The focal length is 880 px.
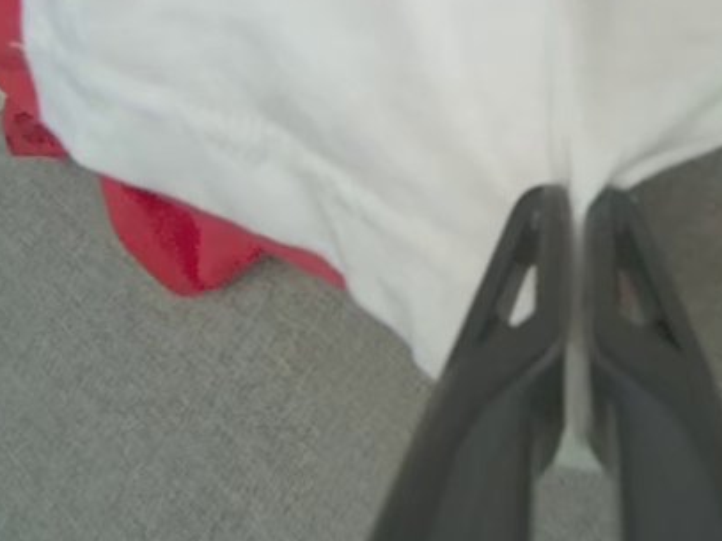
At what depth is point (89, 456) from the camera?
255 millimetres

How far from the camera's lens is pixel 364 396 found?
0.21 meters

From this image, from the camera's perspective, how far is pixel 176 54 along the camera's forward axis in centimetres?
14.1

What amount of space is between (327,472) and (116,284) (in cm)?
8.0

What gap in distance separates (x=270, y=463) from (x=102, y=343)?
6.2 cm

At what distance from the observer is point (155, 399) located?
0.24 m

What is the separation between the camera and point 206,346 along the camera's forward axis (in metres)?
0.23

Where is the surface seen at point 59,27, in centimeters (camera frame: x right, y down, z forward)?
(-4.9, -4.0, 15.0)

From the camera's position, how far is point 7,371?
0.898 feet

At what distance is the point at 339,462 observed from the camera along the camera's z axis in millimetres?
213

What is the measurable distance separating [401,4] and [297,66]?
0.73 inches

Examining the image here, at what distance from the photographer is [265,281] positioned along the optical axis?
0.23 m

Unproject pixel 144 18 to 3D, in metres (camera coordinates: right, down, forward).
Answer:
(-0.034, -0.040, 0.143)

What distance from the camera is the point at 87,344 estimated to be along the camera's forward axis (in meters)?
0.26

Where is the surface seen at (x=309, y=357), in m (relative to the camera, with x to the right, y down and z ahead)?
(-0.011, 0.020, 0.218)
